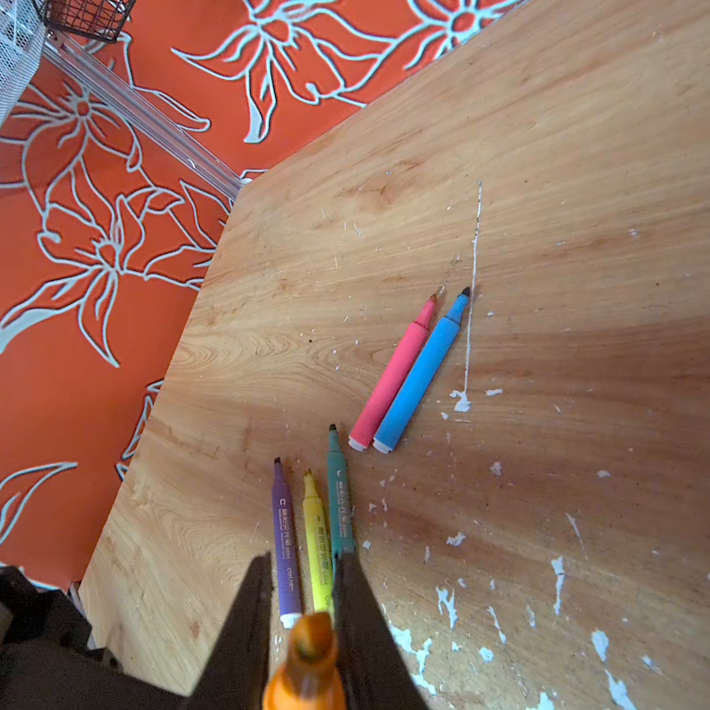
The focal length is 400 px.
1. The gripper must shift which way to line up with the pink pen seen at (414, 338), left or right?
Easy: right.
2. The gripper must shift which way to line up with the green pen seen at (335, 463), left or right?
Easy: right.
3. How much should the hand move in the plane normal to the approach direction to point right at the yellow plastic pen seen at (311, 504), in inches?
Go 0.3 inches right and 6.0 inches down.
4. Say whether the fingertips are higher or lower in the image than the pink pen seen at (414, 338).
The fingertips are lower in the image.
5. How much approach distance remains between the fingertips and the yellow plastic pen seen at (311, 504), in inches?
Roughly 6.3 inches ahead of the tips.
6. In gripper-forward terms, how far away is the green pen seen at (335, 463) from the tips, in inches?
Still 6.9 inches.
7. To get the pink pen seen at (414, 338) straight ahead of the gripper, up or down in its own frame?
In the gripper's frame, the vertical direction toward the pink pen seen at (414, 338) is down.
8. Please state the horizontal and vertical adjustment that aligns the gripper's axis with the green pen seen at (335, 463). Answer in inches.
Move the gripper 1.1 inches right and 5.0 inches down.
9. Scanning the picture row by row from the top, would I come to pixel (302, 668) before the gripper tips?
No.
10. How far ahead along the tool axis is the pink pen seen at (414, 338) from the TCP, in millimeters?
204 millimeters along the approach axis.
